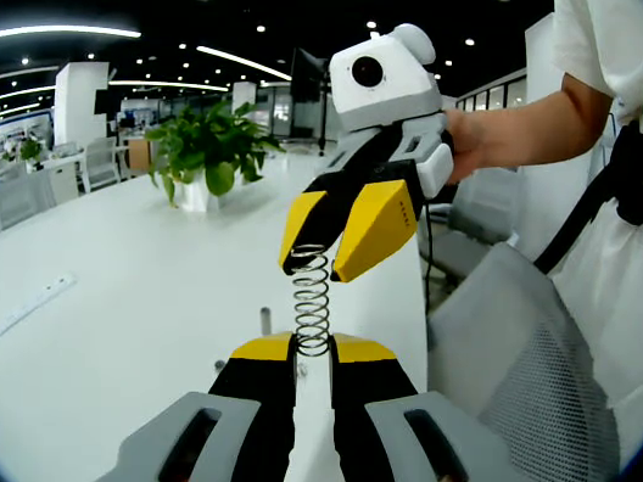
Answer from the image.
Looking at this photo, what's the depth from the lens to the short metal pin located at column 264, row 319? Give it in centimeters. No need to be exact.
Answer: about 27 cm
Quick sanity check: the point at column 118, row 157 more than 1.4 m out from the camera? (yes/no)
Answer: yes
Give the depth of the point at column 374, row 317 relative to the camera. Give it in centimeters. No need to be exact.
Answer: about 36 cm
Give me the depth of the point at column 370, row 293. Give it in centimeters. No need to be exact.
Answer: about 41 cm
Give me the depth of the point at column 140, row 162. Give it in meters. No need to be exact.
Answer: about 3.53 m
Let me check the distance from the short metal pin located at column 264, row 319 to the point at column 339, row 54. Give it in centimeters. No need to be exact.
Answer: about 26 cm
